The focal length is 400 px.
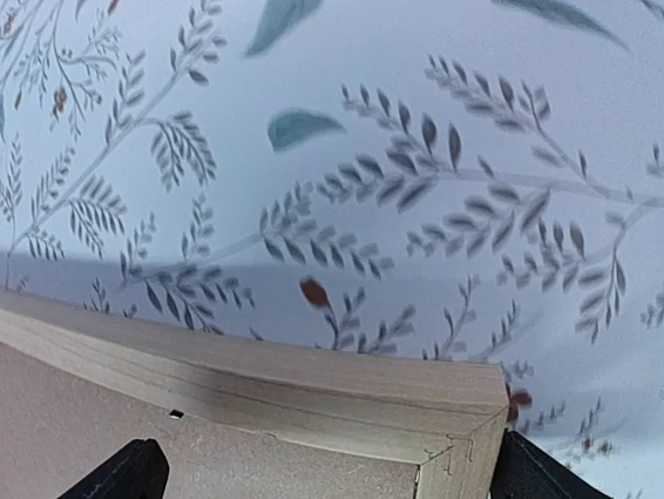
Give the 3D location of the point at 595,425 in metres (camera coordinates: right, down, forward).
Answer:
(0.078, 0.051, 0.092)

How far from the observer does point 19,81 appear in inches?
6.31

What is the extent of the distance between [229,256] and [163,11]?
0.099 m

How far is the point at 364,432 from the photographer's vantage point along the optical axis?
0.086m

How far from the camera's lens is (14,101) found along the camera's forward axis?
0.162 m

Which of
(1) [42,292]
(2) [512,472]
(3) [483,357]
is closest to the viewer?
(2) [512,472]

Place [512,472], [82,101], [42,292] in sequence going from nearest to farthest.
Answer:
1. [512,472]
2. [82,101]
3. [42,292]

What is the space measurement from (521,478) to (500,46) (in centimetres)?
10.9

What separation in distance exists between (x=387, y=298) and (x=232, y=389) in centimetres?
4.8

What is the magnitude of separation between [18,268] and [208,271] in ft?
0.444

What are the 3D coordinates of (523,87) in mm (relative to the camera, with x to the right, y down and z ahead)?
(51, -43, 92)

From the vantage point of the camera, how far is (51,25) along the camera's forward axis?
0.149 meters

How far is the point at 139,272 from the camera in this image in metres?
0.137

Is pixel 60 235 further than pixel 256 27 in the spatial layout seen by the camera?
Yes

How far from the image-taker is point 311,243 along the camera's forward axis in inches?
4.52

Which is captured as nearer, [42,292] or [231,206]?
[231,206]

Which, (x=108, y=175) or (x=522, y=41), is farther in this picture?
(x=108, y=175)

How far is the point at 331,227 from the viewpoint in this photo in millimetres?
112

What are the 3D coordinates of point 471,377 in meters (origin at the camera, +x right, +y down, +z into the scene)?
(0.035, 0.032, 0.092)

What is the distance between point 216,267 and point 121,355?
0.042m

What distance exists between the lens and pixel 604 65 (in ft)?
0.274

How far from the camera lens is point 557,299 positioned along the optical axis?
94 mm

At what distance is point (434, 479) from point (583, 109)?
0.330 feet
